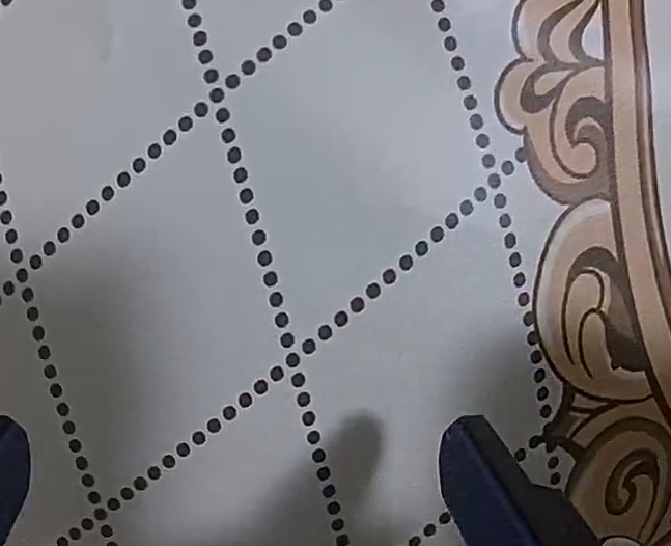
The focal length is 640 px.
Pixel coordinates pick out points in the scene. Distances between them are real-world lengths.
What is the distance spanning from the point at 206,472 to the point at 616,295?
233 millimetres

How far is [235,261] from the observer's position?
0.983ft

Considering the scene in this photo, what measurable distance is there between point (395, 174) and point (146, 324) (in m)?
0.14

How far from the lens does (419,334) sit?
1.022ft

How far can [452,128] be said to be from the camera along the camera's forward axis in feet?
1.01

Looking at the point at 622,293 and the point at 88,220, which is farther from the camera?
the point at 622,293

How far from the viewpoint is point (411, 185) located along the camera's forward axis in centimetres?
30.6

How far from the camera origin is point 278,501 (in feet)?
1.02

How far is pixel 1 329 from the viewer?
0.29 m

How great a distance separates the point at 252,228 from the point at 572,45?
0.20m

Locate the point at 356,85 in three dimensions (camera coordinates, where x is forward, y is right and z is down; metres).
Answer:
(0.300, 0.012, -0.090)

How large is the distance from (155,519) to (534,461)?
20.3 cm

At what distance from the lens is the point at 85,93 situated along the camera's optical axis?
0.29m

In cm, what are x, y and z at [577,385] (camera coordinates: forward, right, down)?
(32.3, 13.1, 6.0)

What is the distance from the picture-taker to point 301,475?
1.019 feet

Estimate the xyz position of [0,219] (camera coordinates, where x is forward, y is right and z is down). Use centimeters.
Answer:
(28.6, -16.6, -2.6)

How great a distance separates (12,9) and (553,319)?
0.32 m

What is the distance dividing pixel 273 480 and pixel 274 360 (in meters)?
0.06

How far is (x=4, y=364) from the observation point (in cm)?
29.1
